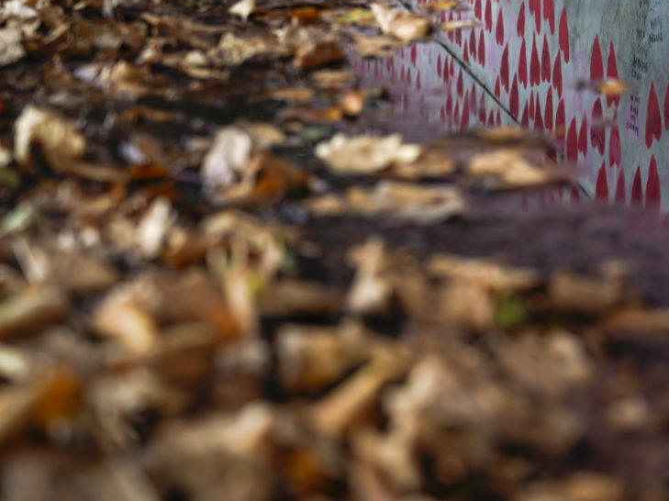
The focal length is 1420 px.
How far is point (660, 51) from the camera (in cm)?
197.9
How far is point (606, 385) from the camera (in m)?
1.129
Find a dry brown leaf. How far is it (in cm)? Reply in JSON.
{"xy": [365, 153], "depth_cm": 151.2}
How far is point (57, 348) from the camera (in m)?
1.129
